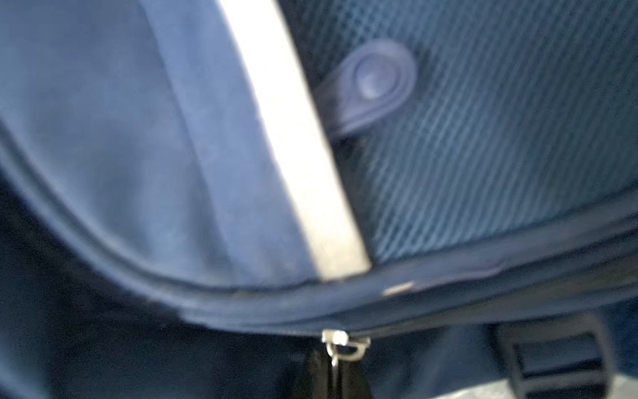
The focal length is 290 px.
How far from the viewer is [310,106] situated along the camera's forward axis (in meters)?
0.050

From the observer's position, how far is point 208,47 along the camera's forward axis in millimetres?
50

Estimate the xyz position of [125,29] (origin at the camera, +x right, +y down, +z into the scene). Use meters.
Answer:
(-0.035, -0.029, 0.053)

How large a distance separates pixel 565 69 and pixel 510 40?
0.012 metres

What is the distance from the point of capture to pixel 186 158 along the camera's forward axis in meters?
0.056

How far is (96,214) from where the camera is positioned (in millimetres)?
57

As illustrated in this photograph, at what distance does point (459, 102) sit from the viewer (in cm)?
5.1

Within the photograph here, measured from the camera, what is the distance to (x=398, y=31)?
50mm

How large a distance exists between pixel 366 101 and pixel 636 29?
0.053 meters

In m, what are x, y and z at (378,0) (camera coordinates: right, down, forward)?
(0.011, -0.033, 0.050)

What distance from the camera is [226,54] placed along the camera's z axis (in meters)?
0.049

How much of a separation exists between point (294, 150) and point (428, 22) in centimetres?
3.2

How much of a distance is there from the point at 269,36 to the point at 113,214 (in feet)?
0.140

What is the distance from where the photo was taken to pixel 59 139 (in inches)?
2.15

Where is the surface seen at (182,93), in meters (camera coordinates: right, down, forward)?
(-0.025, -0.018, 0.053)

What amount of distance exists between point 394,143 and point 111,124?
0.053 meters

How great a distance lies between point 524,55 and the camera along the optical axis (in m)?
0.050

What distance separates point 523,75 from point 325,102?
37 millimetres
